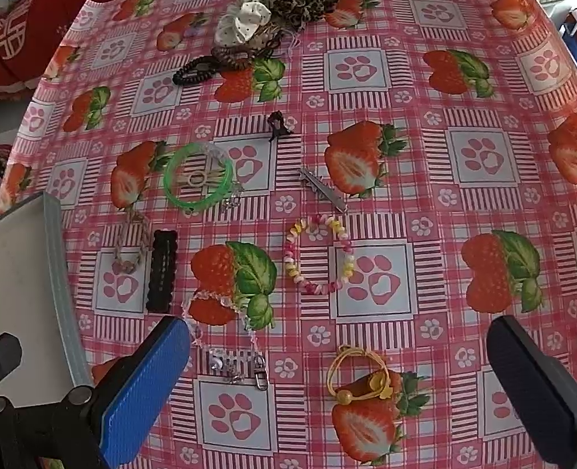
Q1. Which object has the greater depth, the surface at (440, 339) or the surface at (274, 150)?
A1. The surface at (274, 150).

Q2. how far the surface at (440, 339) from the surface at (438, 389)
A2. Roughly 0.045 m.

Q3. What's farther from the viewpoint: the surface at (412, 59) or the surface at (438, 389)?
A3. The surface at (412, 59).

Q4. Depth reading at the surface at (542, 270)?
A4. Roughly 0.273 m.

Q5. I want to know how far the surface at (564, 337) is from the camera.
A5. Roughly 0.249 m.

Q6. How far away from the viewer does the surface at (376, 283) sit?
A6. Roughly 0.299 m.

